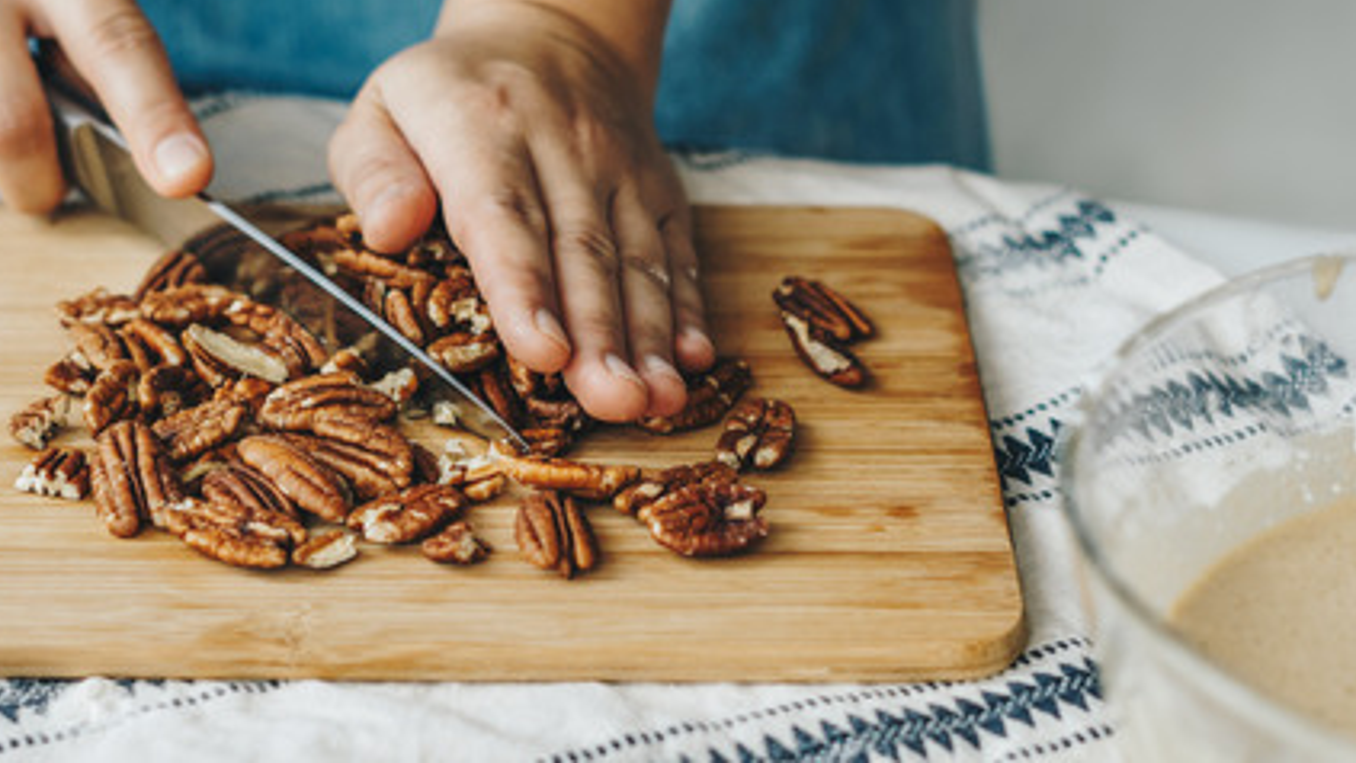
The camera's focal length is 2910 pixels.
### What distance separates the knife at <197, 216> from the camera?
73.0 centimeters

